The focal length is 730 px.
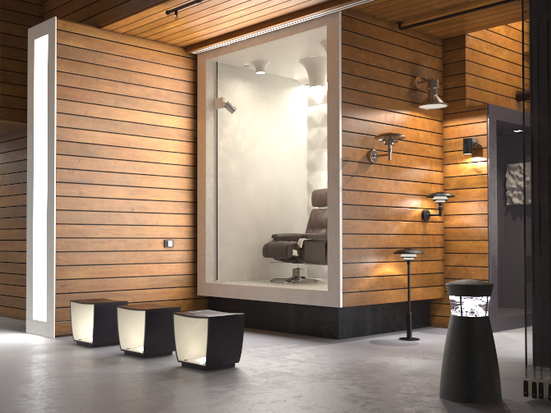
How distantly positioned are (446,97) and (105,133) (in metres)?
3.60

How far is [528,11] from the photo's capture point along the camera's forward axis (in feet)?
14.6

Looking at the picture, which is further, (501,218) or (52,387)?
(501,218)

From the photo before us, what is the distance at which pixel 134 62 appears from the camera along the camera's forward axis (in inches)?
297

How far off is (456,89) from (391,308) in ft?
7.86

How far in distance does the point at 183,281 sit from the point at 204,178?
1151mm

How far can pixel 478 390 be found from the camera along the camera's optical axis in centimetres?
421

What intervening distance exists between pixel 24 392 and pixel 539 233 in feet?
10.5

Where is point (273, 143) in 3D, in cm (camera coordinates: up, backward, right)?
(75, -874, -3)

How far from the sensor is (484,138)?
7.59m

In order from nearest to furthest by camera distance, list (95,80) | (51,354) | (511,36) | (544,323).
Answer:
(544,323), (51,354), (95,80), (511,36)

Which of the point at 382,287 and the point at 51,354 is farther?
the point at 382,287

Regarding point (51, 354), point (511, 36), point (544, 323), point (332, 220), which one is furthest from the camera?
point (511, 36)

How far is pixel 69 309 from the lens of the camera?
6886mm

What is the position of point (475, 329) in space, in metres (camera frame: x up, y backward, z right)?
(-0.71, -4.28, 1.15)

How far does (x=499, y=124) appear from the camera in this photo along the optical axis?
26.3 ft

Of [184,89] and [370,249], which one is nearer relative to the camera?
[370,249]

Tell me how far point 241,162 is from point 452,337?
14.6 ft

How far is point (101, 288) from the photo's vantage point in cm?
716

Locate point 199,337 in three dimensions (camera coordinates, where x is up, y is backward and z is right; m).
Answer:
(-1.00, -5.49, -0.58)

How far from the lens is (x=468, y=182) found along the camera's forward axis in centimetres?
770

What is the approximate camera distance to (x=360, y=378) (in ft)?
16.2

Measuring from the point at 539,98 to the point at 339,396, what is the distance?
81.9 inches
